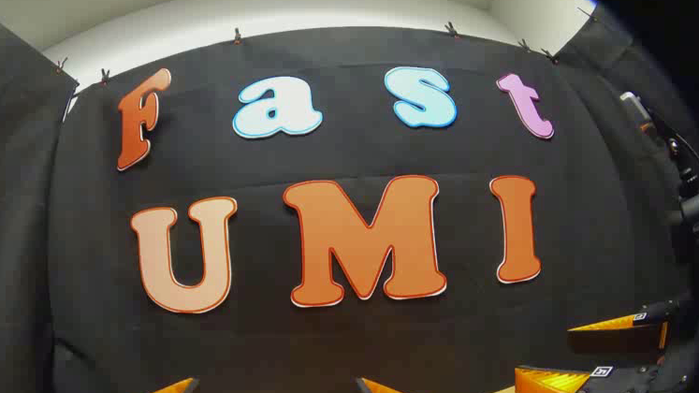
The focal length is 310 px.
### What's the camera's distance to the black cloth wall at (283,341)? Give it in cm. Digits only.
61.9

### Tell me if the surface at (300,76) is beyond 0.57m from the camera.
Yes.

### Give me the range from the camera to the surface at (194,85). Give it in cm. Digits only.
78.7

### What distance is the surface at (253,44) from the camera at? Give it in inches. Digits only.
33.5

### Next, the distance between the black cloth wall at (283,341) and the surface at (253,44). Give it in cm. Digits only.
101.9

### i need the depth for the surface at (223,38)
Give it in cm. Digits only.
91.9

